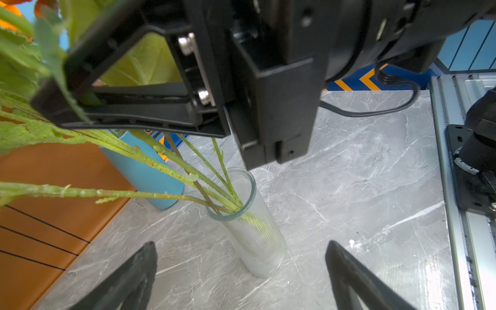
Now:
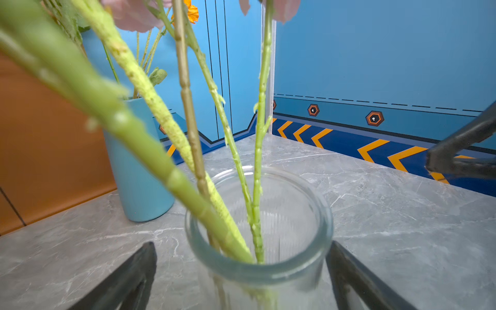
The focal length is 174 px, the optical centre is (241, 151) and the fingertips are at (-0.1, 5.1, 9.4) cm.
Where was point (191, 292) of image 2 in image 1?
[218, 231]
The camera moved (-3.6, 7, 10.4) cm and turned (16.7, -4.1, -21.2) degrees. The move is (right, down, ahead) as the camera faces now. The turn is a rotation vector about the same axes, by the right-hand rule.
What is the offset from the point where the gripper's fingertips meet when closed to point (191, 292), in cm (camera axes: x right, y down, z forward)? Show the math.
In image 1: (218, 231)
Lens distortion: small
Without the rotation = (218, 231) rotated by (-16.7, 4.1, 21.2) degrees = (185, 286)
Disparity in x = 185 - 191 = -6 px, too small to triangulate
Depth by eye ≈ 23.3 cm
Right of the camera ≈ -6.7 cm
Down from the camera ≈ 17.7 cm
Offset = (right, down, depth) - fingertips = (-6.7, 17.7, 23.3) - (-0.1, 5.1, 9.4) = (-6.6, 12.6, 13.9) cm
Would the fingertips close on that exact spot? no
